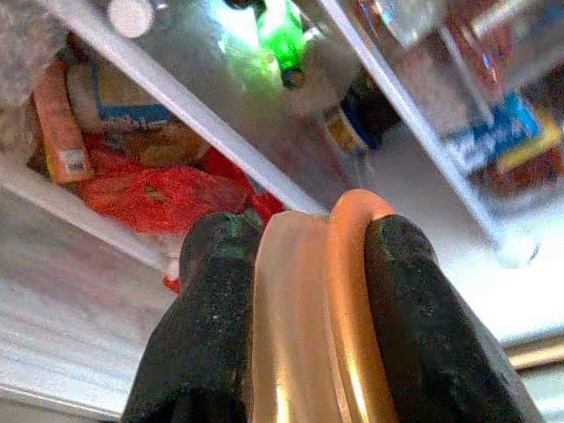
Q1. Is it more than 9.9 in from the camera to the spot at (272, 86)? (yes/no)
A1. Yes.

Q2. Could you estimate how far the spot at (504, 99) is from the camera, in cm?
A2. About 35.1 cm.

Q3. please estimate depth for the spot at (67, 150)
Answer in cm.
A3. About 45.0 cm.

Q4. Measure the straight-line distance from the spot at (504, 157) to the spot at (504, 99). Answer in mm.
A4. About 84 mm.

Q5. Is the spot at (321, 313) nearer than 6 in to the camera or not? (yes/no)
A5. Yes.

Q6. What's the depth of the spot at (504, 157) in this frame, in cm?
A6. About 41.5 cm.

